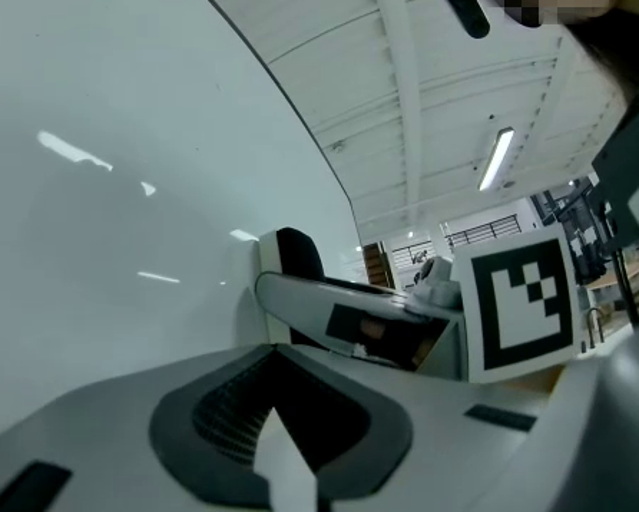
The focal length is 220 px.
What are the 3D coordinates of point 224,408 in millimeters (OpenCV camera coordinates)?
(-32, 55, 64)

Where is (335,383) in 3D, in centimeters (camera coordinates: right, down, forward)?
(0.7, 4.5, 7.2)

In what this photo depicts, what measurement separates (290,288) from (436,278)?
98 mm

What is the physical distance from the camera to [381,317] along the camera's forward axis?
0.123 metres

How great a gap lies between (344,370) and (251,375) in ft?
0.125

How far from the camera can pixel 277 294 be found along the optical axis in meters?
0.143

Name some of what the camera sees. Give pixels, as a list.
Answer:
- eraser [300, 258]

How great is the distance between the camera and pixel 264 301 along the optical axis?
0.148 metres

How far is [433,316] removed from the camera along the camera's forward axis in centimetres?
11.2

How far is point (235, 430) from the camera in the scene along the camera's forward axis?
7.0 centimetres

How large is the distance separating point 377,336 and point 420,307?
2.9 centimetres

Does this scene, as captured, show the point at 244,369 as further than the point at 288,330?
No

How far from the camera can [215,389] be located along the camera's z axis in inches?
2.39

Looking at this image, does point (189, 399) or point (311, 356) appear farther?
point (311, 356)

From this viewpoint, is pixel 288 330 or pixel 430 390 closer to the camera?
pixel 430 390

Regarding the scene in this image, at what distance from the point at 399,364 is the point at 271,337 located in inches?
3.48

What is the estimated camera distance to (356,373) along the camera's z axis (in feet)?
0.258

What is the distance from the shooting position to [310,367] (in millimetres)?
83
